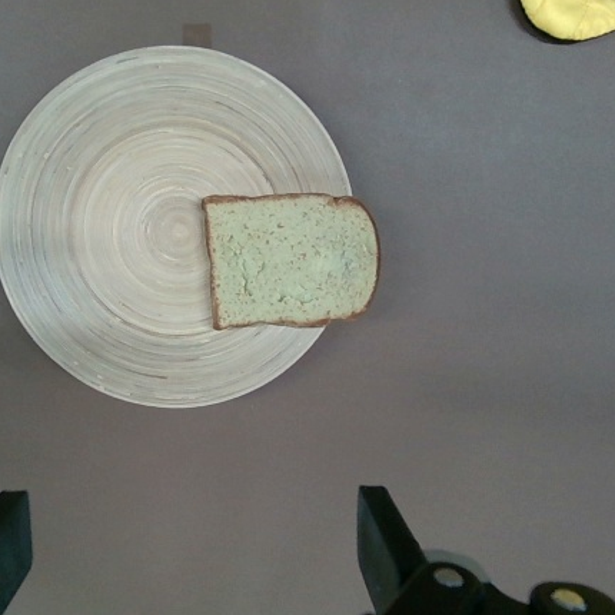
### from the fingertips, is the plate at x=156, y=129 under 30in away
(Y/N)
Y

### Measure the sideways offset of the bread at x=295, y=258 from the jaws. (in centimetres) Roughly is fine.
6cm to the right

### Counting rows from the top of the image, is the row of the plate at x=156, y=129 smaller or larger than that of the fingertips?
smaller

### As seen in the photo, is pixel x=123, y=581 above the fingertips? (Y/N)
N

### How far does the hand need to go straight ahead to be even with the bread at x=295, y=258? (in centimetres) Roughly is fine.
30cm

